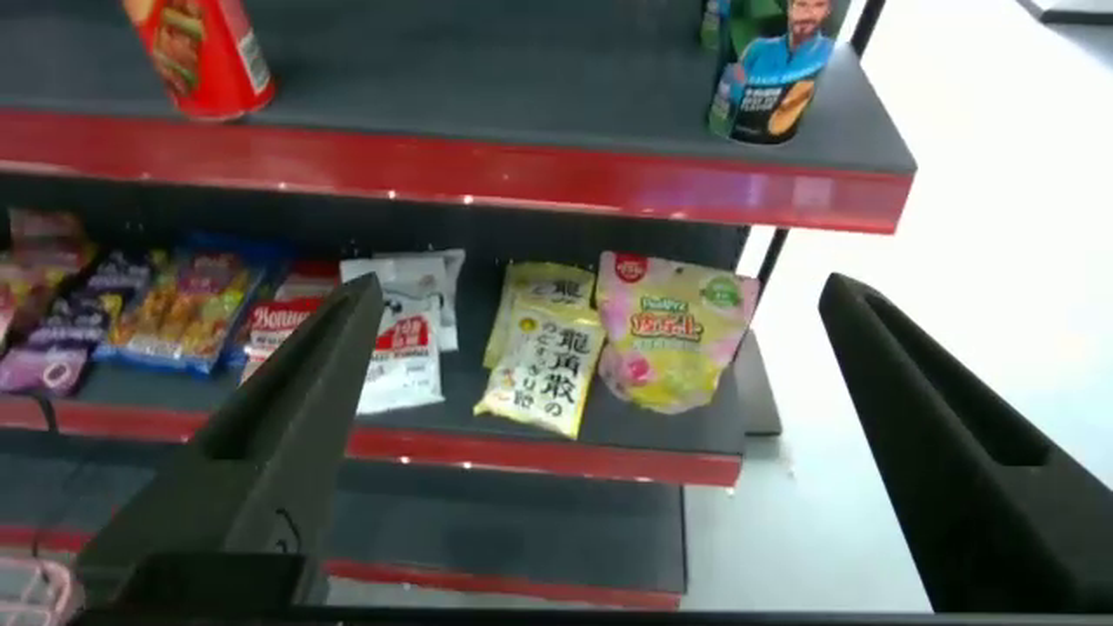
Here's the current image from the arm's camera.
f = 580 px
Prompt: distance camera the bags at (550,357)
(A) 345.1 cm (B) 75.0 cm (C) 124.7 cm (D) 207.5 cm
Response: B

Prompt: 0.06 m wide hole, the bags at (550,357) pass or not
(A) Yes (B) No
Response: B

